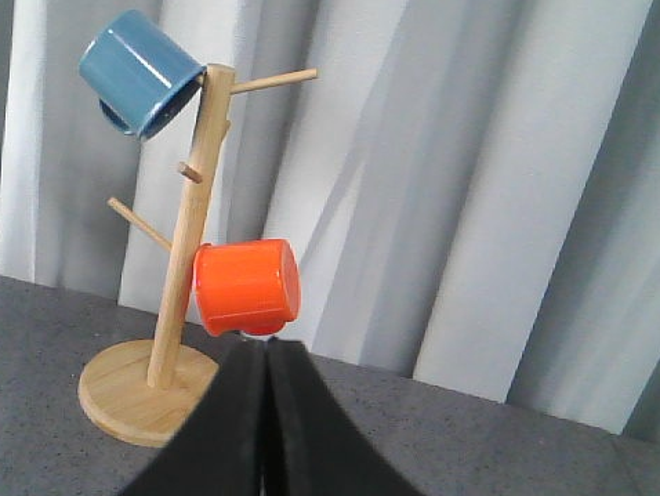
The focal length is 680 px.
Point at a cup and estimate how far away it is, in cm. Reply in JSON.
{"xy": [144, 76], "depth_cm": 47.0}
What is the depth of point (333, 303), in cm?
67.4
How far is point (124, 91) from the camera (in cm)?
47.5
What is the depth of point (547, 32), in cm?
55.7
